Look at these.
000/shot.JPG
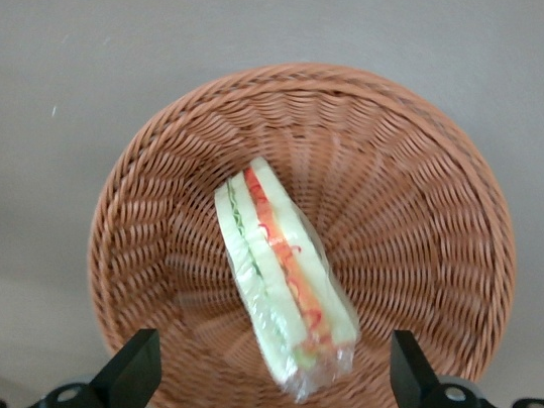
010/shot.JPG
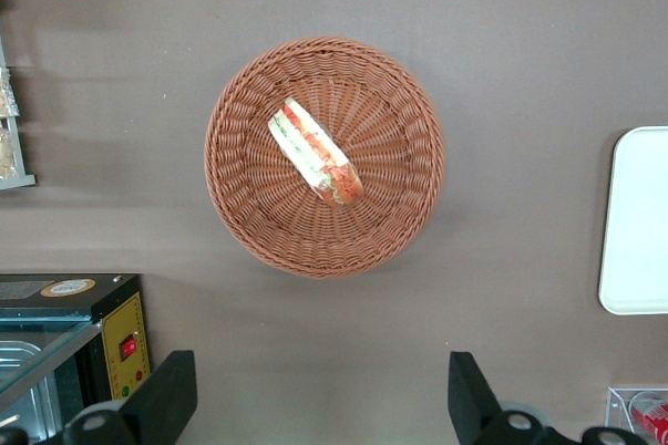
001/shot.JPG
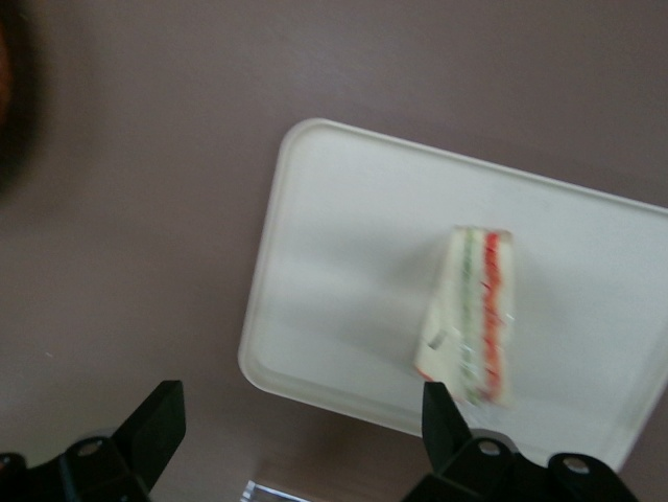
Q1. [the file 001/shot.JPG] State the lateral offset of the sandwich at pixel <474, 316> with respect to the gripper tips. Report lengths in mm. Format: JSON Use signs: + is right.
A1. {"right_mm": 128}

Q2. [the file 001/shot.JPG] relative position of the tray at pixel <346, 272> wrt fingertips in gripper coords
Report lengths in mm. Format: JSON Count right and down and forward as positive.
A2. {"right_mm": 22, "down_mm": -2, "forward_mm": 217}

